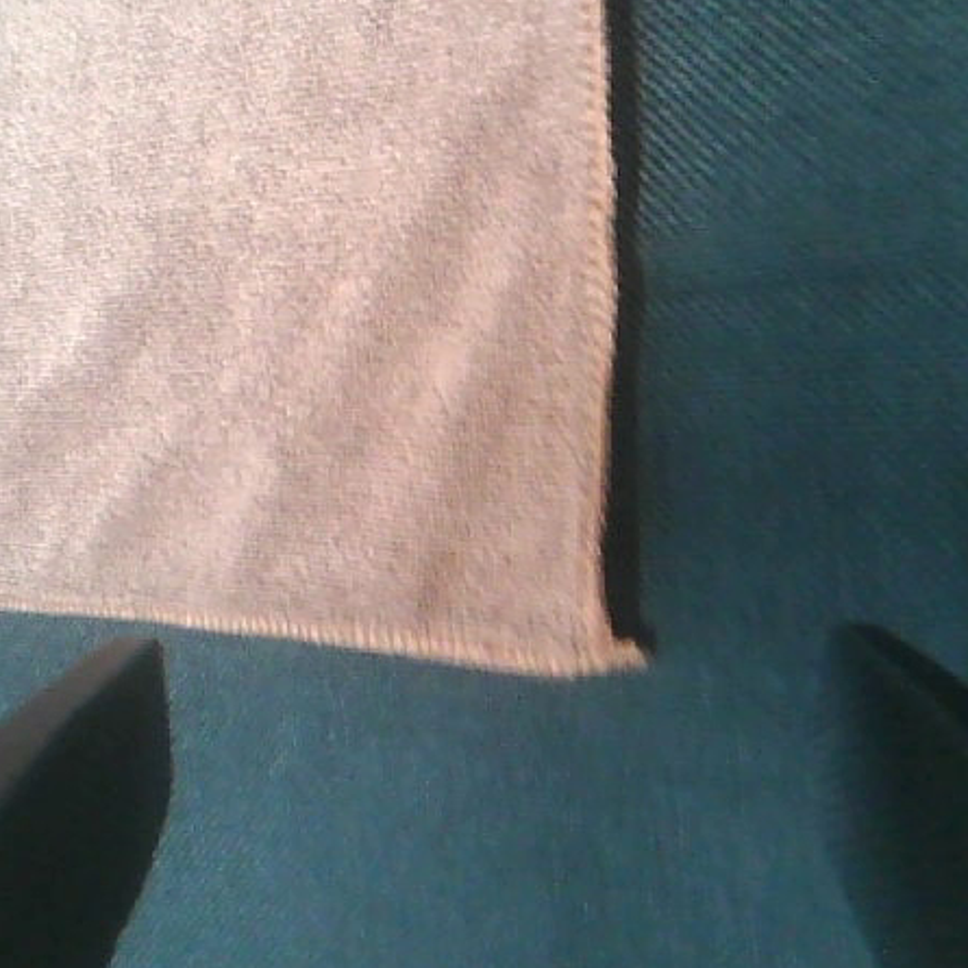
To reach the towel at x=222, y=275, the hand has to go left.
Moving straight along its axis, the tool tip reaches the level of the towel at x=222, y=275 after eleven centimetres.
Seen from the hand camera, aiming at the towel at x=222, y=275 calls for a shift up.
